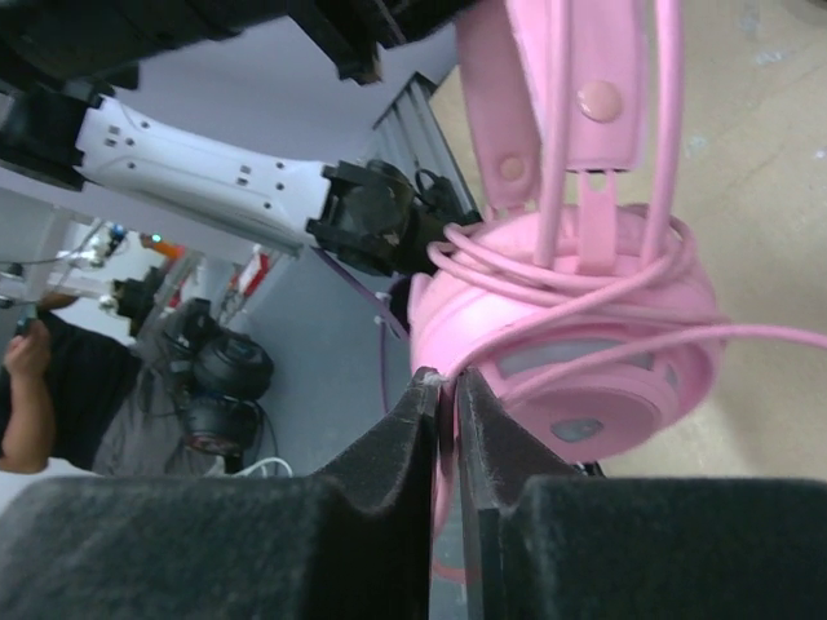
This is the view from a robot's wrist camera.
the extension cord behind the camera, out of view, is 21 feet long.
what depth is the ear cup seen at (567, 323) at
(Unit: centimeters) 15.9cm.
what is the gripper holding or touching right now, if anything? it has a pink cord between its dark fingers.
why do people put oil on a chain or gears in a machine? oil cuts down friction and wear so the parts move smoothly.
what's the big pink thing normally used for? listening to music or other audio
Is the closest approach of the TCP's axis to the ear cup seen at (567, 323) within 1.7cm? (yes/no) No.
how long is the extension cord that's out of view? the extension cord is 21 feet long.
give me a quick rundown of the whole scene a pair of pink headphones with its cable wrapped around it is right in front of a dark two-fingered gripper, over a tan surface. a white and black robot arm reaches in from the upper left. farther back on the left there's a person in dark clothing and more equipment, all tilted and a bit blurry.
